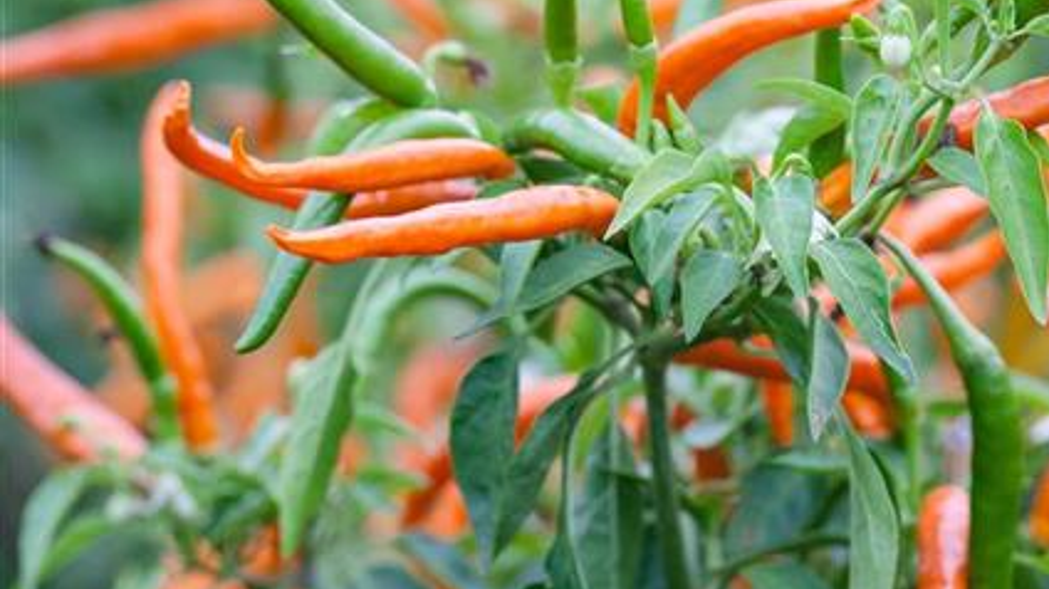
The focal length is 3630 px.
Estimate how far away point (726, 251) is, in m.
0.599
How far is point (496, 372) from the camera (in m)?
0.631
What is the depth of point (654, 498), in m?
0.659
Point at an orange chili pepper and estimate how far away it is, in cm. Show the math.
Location: (169, 275)
Edge pixels: (164, 85), (194, 446)
Size in the image = √((194 - 164)² + (446 - 85)²) = 362 px
Real size ≈ 7.4 cm
Depth = focal length · real size / size in the image = 3630 · 7.4 / 362 = 74.2 cm
